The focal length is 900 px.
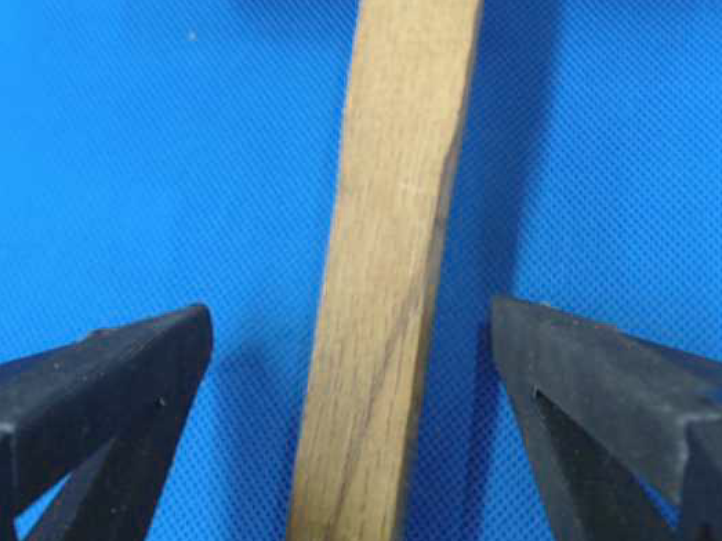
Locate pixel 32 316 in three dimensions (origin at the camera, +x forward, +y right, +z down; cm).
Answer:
(16.9, -6.2, 0.9)

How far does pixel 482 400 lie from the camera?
15.0 cm

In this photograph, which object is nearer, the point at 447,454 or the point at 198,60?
the point at 447,454

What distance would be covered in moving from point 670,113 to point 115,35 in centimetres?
11.2

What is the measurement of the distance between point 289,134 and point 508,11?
0.048 meters

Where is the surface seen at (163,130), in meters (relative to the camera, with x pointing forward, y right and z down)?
(0.177, -0.039, -0.028)

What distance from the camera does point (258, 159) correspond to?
17.2cm

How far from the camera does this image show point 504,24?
17.1 centimetres

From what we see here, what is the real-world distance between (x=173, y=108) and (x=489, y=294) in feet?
0.241

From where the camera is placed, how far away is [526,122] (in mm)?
166

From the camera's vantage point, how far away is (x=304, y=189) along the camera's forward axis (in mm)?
168

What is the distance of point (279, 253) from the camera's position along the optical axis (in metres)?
0.165

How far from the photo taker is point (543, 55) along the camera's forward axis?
6.64 inches

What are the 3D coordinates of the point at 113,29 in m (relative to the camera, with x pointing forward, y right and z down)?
(0.188, -0.052, -0.050)

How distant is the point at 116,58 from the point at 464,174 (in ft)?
0.253

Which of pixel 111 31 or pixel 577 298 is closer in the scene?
pixel 577 298

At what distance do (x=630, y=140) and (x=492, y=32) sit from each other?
0.033 metres

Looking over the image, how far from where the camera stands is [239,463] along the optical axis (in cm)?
15.4

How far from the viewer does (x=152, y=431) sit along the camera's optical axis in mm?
132

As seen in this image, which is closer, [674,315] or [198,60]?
[674,315]

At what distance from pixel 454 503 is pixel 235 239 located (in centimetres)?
6.2
